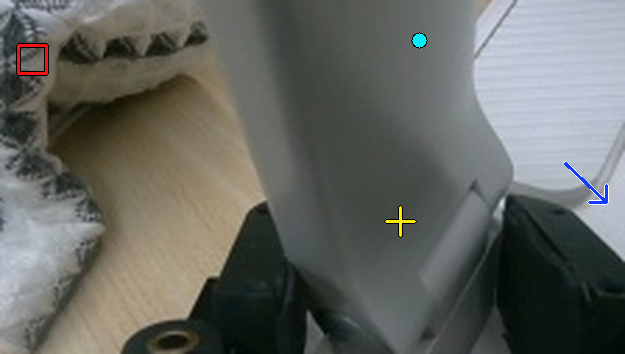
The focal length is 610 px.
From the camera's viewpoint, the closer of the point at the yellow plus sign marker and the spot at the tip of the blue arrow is the point at the yellow plus sign marker.
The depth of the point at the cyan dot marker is 5.8 cm.
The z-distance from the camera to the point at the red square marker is 12.4 cm.
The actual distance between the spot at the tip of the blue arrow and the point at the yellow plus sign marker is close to 7.2 cm.
